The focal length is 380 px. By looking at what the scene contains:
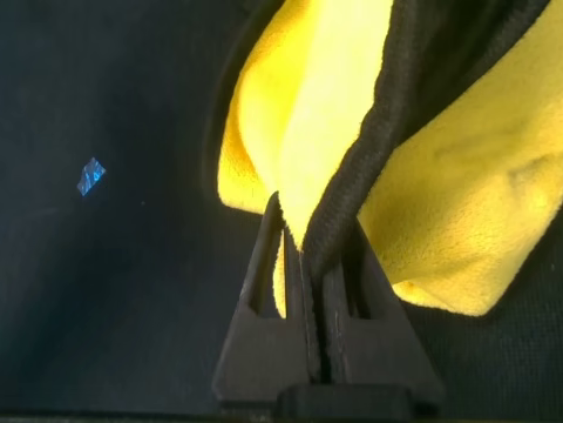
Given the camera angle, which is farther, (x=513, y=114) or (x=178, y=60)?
(x=178, y=60)

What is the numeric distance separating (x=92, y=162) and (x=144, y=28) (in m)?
0.097

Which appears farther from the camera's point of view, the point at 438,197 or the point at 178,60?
the point at 178,60

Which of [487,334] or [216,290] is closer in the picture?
[487,334]

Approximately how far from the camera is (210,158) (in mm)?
223

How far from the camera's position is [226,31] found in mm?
228

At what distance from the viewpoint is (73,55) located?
0.275 metres

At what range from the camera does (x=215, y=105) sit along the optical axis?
0.741 feet

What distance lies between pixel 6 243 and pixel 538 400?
34.5 cm

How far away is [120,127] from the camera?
9.92 inches

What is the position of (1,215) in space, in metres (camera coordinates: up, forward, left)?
(-0.003, 0.288, 0.217)

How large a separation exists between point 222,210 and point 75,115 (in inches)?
5.55

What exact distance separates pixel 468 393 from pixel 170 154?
0.660 ft

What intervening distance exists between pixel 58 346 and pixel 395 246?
9.32 inches

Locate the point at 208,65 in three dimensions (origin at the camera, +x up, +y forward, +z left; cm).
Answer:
(8.9, 23.1, 4.5)

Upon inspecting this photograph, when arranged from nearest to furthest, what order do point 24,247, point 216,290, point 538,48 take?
point 538,48
point 216,290
point 24,247

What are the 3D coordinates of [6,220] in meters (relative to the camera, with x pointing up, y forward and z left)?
(-0.007, 0.286, 0.211)

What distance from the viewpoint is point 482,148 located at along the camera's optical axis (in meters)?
0.163

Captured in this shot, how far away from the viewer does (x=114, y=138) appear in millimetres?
253

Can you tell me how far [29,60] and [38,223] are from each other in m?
0.130

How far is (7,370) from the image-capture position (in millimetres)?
275

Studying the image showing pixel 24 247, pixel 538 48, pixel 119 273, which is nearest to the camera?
pixel 538 48

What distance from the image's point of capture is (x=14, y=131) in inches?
11.45
